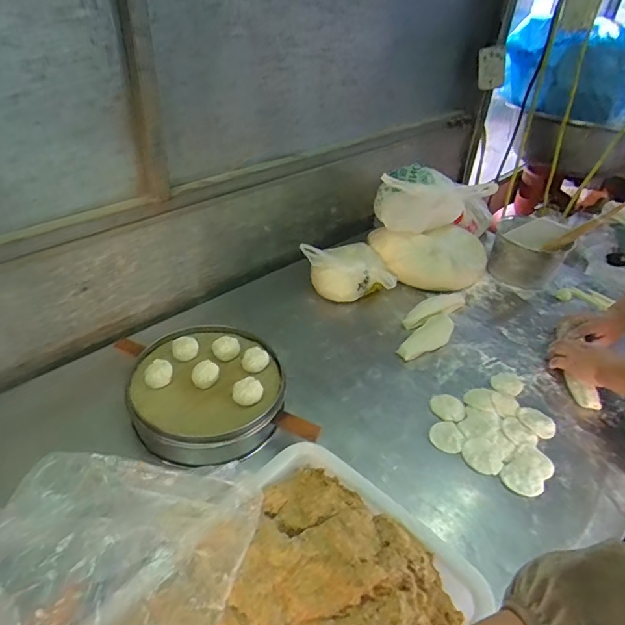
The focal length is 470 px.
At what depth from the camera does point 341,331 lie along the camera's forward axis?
97.1 cm

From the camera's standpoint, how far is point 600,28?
1.28m

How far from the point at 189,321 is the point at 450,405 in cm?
55.2

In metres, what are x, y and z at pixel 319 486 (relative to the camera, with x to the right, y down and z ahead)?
(0.009, 0.209, 0.560)

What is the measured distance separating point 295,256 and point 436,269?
338mm

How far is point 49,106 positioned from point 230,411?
52.7 centimetres

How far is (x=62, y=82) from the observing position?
67.8cm

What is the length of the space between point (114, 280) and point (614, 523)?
2.931 ft

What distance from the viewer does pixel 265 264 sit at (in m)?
1.12

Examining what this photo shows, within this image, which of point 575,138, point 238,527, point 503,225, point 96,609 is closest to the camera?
point 96,609

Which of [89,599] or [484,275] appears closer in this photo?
[89,599]

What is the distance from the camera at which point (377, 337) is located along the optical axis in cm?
94.1

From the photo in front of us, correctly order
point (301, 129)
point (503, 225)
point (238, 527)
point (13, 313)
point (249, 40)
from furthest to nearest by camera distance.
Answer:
point (503, 225) → point (301, 129) → point (249, 40) → point (13, 313) → point (238, 527)

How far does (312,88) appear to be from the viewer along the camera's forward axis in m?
1.01

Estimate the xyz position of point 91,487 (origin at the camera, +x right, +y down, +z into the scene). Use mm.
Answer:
(-227, 180, 479)

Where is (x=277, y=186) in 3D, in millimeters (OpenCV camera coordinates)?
(-75, -270, 1002)

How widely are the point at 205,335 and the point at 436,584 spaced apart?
19.53 inches

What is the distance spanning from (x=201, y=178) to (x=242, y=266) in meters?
0.24

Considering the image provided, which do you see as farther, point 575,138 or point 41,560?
point 575,138

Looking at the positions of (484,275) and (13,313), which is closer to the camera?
(13,313)

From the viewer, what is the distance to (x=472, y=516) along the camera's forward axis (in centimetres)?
65.9

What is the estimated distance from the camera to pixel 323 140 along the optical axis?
1100mm

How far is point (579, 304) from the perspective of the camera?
108.3 centimetres
